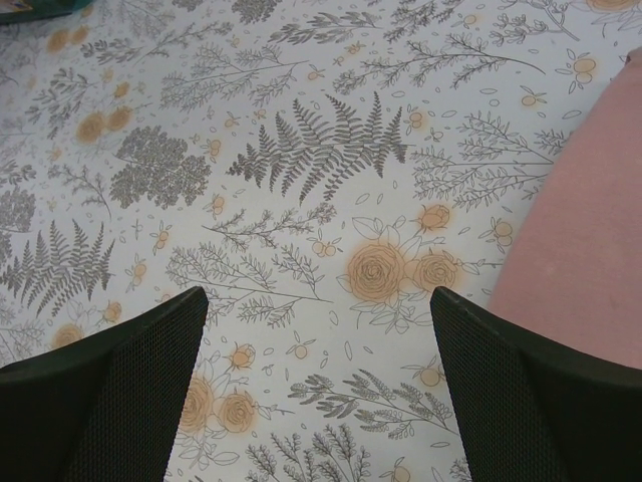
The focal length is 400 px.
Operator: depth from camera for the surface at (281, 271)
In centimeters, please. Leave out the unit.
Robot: 30.2
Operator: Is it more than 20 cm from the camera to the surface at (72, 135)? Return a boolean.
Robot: True
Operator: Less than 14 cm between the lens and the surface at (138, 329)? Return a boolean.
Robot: True
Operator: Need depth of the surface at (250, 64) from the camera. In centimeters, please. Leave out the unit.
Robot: 37.8
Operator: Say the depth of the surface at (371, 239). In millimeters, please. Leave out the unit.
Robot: 285
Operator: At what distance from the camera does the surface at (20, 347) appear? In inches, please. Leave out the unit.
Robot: 14.7
